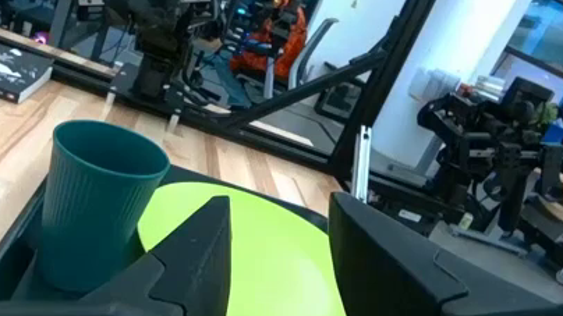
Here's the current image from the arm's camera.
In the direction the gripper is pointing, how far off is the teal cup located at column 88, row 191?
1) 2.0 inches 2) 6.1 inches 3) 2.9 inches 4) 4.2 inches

2) 6.1 inches

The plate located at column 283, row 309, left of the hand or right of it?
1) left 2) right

2) right

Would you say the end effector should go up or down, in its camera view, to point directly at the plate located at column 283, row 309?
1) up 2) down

2) down

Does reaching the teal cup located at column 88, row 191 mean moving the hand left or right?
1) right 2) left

2) left

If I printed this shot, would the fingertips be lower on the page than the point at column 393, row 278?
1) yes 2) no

2) no

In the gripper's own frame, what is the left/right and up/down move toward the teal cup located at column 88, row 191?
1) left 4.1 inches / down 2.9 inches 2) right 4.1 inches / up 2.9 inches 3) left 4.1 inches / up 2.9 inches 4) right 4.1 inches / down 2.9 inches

1) left 4.1 inches / down 2.9 inches

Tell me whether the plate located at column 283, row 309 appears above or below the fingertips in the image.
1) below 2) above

1) below

